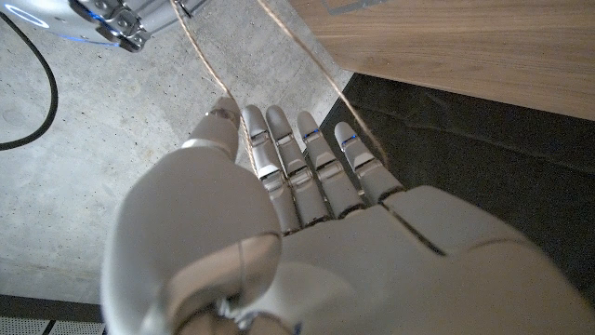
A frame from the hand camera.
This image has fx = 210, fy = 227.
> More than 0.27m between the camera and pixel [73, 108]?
yes
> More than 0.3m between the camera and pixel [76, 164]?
yes
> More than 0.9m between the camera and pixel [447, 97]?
no
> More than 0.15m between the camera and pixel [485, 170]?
yes
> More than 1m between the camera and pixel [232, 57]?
no
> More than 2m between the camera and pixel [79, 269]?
no
